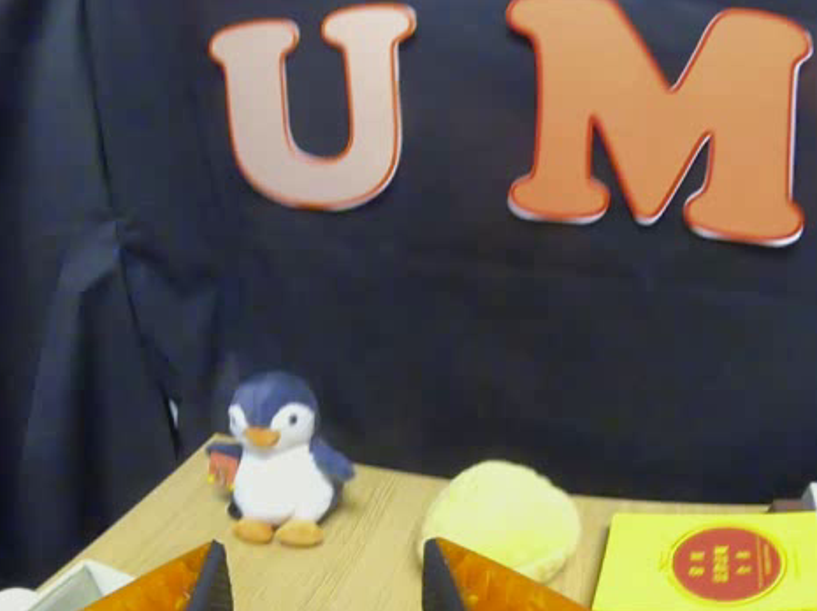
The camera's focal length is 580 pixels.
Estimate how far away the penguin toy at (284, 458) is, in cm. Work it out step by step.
Real size ≈ 13.4 cm
Endpoints: (238, 456), (352, 463)
Apparent size = √((352 - 238)² + (463 - 456)²) = 114 px
Distance from the camera = focal length · real size / apparent size = 580 · 13.4 / 114 = 68.2 cm
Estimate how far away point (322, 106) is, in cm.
75.8
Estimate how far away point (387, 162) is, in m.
0.74
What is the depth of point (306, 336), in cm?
93.2
